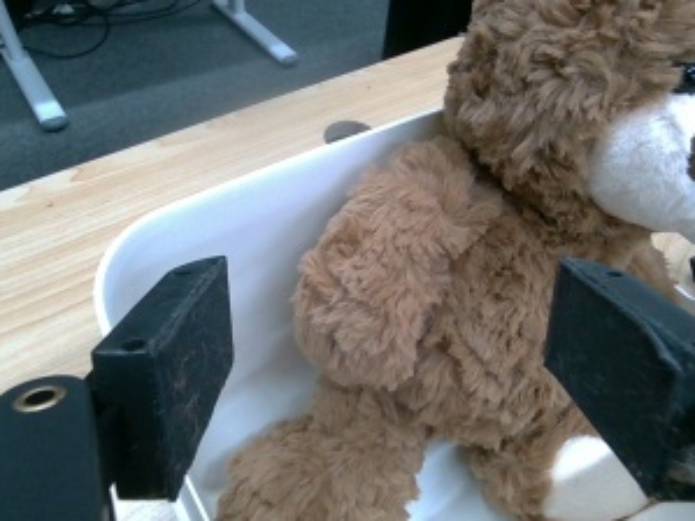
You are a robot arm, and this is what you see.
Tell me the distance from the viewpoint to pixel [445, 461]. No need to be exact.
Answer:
27 cm
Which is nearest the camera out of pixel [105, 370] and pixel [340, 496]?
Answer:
pixel [105, 370]
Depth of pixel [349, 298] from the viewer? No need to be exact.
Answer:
19 cm
